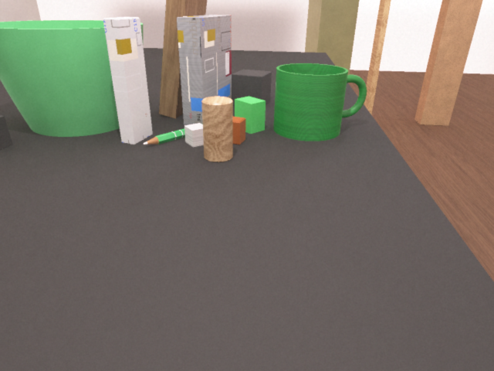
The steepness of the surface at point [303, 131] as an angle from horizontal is 90°.
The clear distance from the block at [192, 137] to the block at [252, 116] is 6.1 cm.
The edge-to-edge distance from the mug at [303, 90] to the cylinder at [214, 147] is 8.9 cm.
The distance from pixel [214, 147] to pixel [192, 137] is 5.4 cm.
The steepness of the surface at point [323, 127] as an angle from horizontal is 90°.
